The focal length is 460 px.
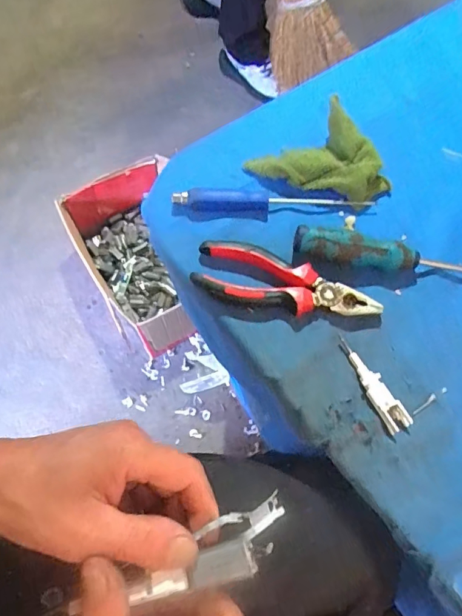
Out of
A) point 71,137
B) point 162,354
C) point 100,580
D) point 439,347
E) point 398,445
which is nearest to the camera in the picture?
point 100,580

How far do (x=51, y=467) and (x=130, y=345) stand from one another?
0.820 m

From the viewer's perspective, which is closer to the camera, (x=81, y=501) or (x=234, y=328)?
(x=81, y=501)

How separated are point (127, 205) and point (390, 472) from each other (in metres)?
0.985

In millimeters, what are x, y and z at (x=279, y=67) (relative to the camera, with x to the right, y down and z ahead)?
(120, -599, 1140)

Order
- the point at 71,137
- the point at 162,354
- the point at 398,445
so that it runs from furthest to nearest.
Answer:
the point at 71,137 > the point at 162,354 > the point at 398,445

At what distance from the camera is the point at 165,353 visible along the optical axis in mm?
1068

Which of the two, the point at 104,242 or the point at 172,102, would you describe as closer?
the point at 104,242

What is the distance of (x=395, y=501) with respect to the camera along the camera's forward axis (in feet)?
1.073

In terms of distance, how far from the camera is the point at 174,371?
40.90 inches

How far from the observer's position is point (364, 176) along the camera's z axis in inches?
16.76

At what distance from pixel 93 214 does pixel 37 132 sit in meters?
0.393

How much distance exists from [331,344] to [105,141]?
1.204 metres

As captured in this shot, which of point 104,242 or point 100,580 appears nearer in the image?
point 100,580

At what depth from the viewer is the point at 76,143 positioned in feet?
4.467

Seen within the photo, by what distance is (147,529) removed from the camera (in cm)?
25.1

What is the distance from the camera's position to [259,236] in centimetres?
43.8

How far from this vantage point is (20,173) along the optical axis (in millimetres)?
1267

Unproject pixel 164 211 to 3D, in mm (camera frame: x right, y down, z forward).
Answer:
(-65, -94, 447)

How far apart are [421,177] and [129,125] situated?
3.662 feet

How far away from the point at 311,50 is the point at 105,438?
110.5 cm

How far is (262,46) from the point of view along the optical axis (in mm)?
1400

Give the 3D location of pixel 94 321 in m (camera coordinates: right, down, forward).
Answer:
(-0.331, 0.033, 1.114)
